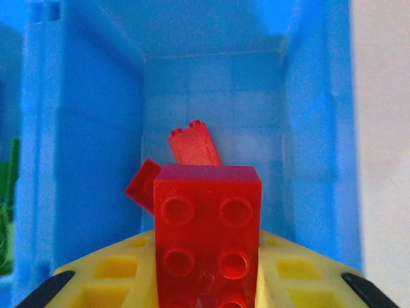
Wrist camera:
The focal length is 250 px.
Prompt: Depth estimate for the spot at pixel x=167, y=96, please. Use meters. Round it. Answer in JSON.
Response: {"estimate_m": 0.23}

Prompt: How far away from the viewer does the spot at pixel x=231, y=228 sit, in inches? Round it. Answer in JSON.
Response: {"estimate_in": 3}

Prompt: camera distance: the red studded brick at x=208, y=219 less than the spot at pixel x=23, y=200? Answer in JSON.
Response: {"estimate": true}

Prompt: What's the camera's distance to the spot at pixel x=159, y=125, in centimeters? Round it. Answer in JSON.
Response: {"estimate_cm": 23}

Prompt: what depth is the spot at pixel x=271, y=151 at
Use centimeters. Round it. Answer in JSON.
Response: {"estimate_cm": 22}

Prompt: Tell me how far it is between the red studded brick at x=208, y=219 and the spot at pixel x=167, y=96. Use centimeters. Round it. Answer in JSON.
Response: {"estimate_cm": 18}

